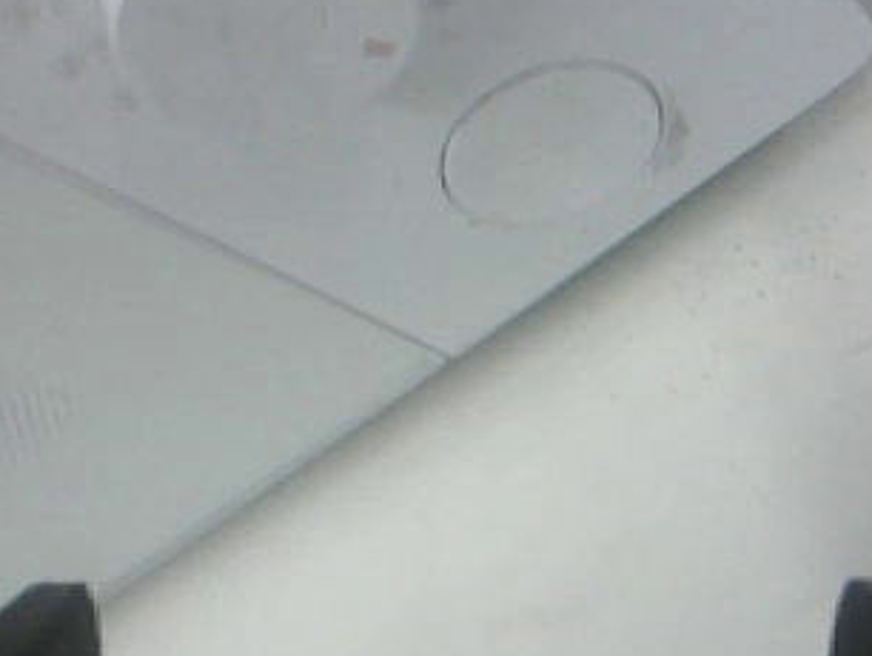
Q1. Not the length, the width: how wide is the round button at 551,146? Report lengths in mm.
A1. about 36 mm

